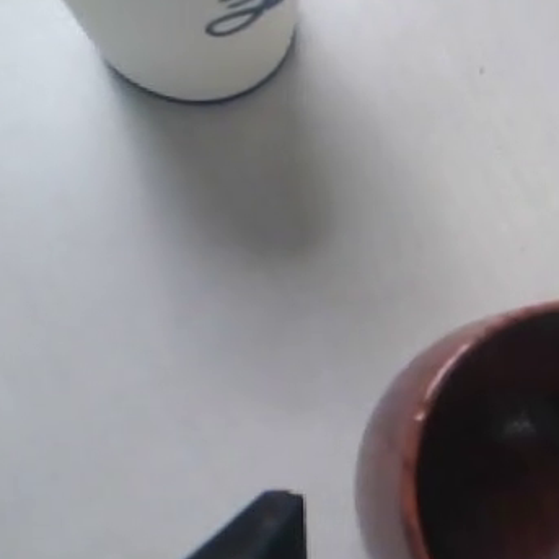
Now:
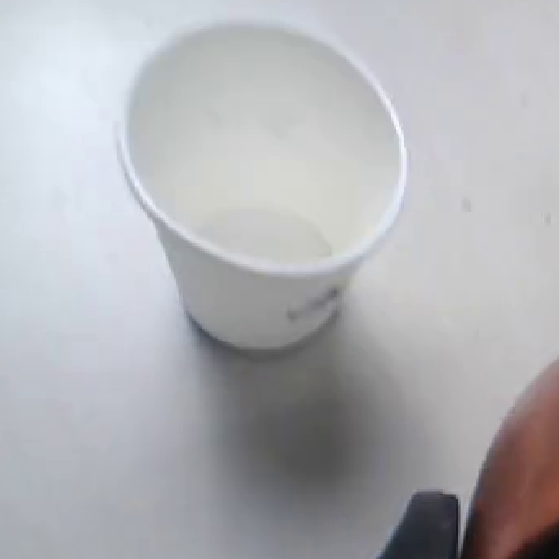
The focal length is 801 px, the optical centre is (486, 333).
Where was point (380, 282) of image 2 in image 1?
[348, 8]
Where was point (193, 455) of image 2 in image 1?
[136, 235]
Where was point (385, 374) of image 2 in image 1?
[364, 124]
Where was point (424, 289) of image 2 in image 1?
[405, 14]
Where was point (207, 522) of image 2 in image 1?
[164, 312]
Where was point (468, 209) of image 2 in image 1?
out of view
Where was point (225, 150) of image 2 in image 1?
out of view
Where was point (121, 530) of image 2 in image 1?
[61, 327]
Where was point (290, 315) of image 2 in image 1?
[211, 30]
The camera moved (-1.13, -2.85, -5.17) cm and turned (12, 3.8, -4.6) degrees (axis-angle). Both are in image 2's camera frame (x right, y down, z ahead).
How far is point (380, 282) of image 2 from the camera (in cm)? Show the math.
Same point in image 1: (348, 8)
Lens distortion: small
Without the rotation = (348, 8) rotated by (-12, -3.8, 4.6) degrees = (321, 176)
Parallax in y = 176 - 282 = -106 px
Pixels from centre = 176 - 333 = -157 px
Depth = (focal length · move down - pixels from centre · move ahead) / parallax = (801 · (-2.85) - (-157) · (-5.17)) / (-106) = (-2282.85 - 811.69) / (-106) = -3094.54 / (-106) = 29.2 cm
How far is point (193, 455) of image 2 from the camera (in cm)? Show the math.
Same point in image 1: (136, 235)
Lens distortion: small
Without the rotation = (136, 235) rotated by (-12, -3.8, 4.6) degrees = (76, 372)
Parallax in x = 76 - 193 = -117 px
Pixels from centre = 76 - 486 = -410 px
Depth = (focal length · move right - pixels from centre · move ahead) / parallax = (801 · (-1.13) - (-410) · (-5.17)) / (-117) = (-905.13 - 2119.7) / (-117) = -3024.83 / (-117) = 25.9 cm
